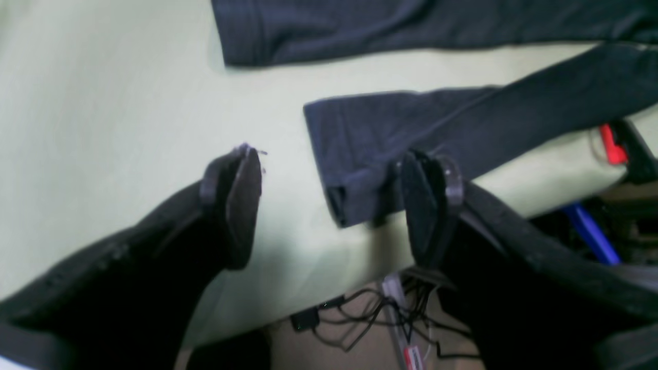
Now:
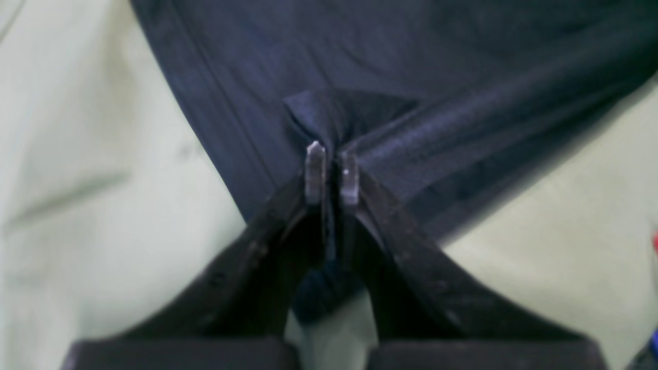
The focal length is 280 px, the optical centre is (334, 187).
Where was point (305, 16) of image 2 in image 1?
out of view
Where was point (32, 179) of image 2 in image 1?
out of view
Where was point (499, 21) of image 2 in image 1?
out of view
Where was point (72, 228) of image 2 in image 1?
out of view
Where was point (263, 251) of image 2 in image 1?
on the gripper
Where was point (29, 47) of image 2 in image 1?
out of view
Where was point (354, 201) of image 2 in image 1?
moved
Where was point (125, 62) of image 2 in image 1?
out of view
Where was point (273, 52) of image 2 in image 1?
out of view
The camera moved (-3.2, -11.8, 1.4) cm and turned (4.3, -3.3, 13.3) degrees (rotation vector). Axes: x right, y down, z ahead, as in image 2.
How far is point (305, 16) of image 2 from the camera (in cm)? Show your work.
In image 1: out of view, so can't triangulate
Estimated depth ≈ 18.4 cm
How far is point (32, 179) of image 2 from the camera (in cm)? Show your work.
In image 1: out of view, so can't triangulate
Estimated depth ≈ 14.6 cm
